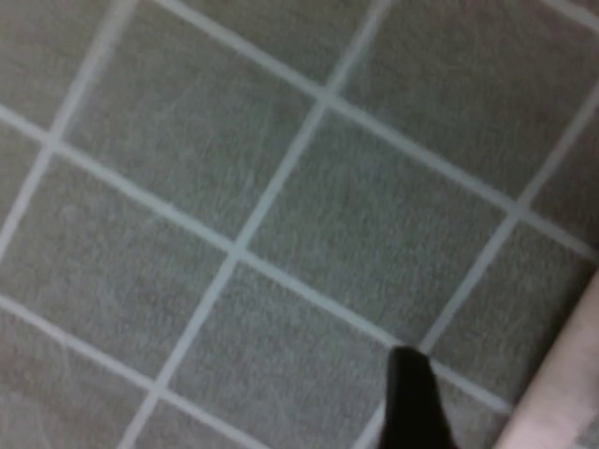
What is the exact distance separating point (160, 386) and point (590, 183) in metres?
0.106

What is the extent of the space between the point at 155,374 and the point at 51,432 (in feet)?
0.100

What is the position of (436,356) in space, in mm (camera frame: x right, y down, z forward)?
(32, 27, 130)

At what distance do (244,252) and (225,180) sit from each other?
1.7 centimetres

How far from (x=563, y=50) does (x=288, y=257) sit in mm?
72

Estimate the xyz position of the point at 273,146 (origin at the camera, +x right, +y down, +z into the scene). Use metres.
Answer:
(-0.005, -0.020, 0.124)

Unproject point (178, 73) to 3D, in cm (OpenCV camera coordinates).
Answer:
(-2.6, -3.5, 12.3)

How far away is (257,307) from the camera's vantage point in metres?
0.130

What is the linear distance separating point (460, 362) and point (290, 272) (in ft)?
0.143

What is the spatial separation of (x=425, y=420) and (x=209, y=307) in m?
0.061

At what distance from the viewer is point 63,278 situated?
5.20 inches

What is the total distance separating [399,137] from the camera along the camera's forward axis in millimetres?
122

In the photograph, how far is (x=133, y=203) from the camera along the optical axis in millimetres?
128

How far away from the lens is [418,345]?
0.129m

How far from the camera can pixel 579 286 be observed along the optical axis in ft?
0.409

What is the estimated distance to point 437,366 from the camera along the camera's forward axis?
0.426 feet

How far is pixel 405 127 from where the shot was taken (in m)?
0.122

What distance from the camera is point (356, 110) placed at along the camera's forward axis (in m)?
0.122
